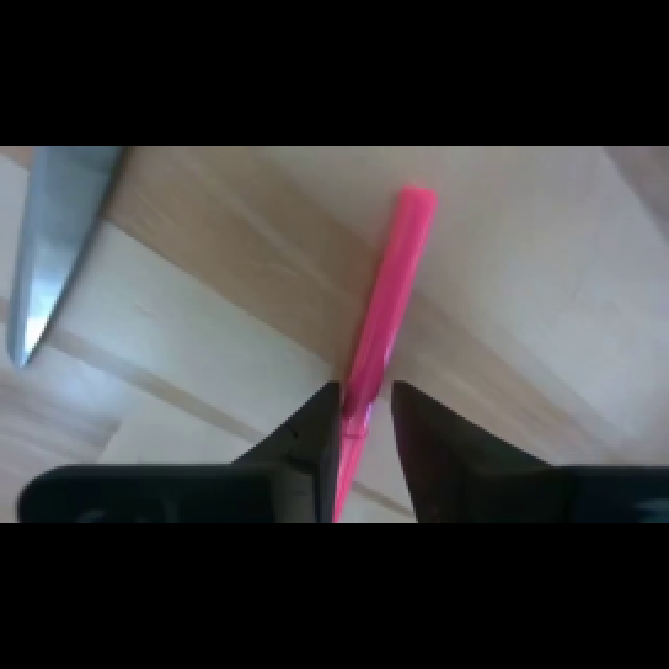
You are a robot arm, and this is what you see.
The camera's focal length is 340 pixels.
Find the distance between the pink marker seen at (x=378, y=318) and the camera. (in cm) 9.8
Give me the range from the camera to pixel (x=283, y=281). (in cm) 9.4
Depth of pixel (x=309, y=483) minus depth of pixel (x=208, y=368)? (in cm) -5.4
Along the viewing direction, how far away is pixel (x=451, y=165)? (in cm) 8.2
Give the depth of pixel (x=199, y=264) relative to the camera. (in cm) 9.0
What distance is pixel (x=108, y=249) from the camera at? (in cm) 8.6
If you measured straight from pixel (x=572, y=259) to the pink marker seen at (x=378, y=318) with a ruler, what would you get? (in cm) 5.8
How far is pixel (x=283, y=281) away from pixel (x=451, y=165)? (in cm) 5.1
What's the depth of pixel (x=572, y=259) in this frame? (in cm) 9.6
